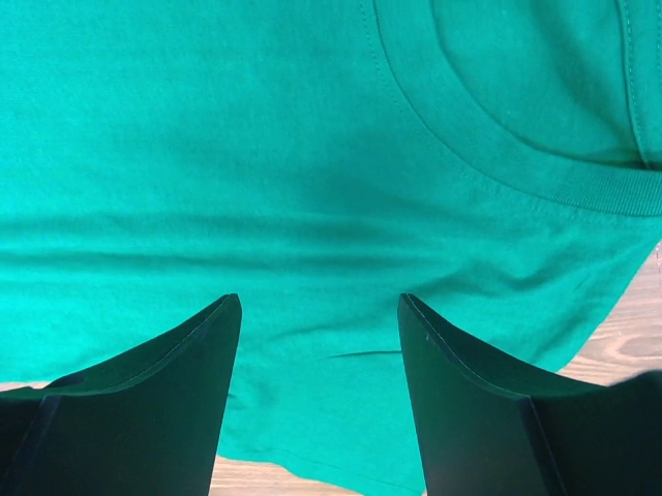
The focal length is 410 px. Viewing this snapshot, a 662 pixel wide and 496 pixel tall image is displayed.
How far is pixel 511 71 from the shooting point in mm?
145

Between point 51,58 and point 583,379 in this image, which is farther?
point 583,379

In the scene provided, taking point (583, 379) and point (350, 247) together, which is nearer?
point (350, 247)

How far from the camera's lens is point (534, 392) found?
2.40 inches

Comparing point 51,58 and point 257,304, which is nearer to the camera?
point 51,58

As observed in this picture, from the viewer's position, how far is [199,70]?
15.9cm

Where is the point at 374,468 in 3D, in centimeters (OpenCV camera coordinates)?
(2.9, 15.6, 28.8)

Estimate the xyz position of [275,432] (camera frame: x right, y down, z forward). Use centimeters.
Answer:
(-4.1, 12.7, 28.1)

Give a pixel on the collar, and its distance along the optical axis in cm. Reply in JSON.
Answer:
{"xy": [497, 155], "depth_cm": 16.2}

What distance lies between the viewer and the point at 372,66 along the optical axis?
150mm

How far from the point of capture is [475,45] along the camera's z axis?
0.143 metres

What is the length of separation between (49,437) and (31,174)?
194 millimetres

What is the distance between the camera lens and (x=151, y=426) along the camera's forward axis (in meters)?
0.077

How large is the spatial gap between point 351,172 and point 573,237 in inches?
3.93

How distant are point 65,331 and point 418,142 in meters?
0.248

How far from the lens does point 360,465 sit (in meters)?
0.288

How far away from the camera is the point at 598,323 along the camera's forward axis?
193mm

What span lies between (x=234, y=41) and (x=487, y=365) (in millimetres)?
142
